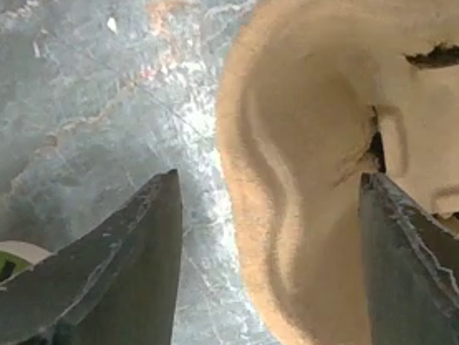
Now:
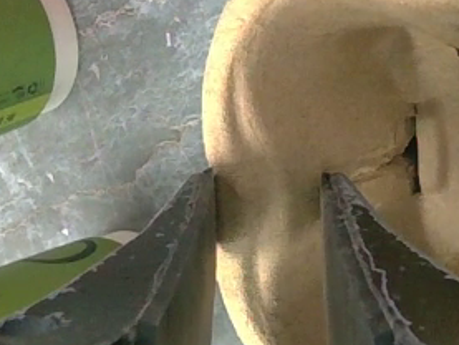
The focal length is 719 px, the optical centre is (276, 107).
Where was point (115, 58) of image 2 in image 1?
out of view
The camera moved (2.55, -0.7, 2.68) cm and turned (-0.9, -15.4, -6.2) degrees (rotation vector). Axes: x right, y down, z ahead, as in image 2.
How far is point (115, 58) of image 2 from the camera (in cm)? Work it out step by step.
Same point in image 1: out of view, so can't triangulate
Depth ≈ 26.7 cm
